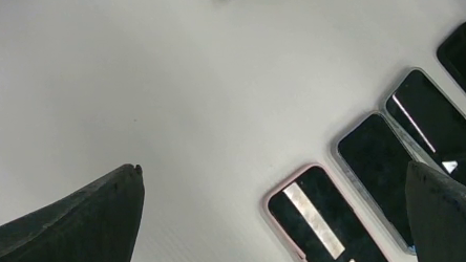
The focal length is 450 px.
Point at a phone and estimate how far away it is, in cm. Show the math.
Pixel: (312, 214)
Edge pixels: (304, 261), (360, 222)
Size in pixels = √((360 - 304)² + (261 - 222)²) = 68 px
Real size ≈ 6.9 cm
Distance = focal length × real size / size in pixels = 450 × 6.9 / 68 = 45.7 cm
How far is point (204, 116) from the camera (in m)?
0.44
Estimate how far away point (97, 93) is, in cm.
41.3
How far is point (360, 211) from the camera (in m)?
0.47
